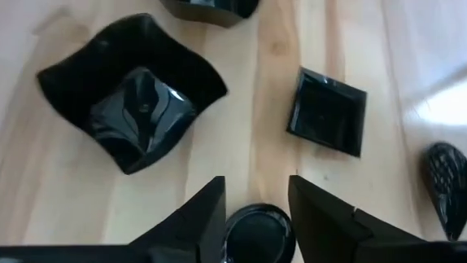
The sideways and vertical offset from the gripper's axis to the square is 6 centimeters to the right and 1 centimeter up.
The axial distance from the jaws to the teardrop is 9 centimeters.
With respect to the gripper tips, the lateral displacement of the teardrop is 16 centimeters to the right.
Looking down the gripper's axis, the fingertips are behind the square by 11 centimeters.
